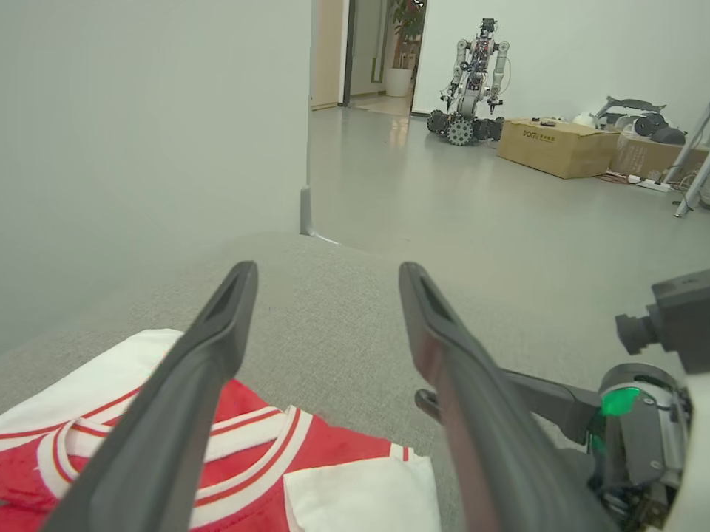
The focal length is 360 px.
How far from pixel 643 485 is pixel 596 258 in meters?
1.994

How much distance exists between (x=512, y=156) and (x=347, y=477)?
10.894 feet

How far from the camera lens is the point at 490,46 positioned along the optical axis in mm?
3332

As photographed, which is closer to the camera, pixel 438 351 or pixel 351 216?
pixel 438 351

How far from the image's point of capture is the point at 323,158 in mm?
2855

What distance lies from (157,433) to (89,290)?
2.429 ft

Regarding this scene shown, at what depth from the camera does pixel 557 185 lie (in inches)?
106.84

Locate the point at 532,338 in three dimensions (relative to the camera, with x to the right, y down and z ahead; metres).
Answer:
(0.194, 0.079, 0.417)

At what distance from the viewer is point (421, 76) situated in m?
3.824

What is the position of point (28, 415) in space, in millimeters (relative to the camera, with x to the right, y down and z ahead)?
(-218, 102, 219)

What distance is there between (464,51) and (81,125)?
3.668m

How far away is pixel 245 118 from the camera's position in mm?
834

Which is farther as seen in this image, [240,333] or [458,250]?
[458,250]

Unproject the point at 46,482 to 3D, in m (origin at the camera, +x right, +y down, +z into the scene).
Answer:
(-0.166, 0.119, 0.177)

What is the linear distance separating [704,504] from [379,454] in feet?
0.557

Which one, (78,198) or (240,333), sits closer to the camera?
(240,333)

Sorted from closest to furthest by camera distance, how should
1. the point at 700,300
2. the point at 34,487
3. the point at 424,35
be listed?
the point at 700,300 < the point at 34,487 < the point at 424,35

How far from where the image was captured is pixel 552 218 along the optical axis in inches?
86.98

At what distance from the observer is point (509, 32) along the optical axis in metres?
3.263

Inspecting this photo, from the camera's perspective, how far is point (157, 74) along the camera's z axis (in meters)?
0.613

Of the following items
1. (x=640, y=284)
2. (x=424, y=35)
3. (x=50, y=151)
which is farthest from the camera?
(x=424, y=35)

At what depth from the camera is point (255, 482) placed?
210mm

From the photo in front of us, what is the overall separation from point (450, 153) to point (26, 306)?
322.1cm
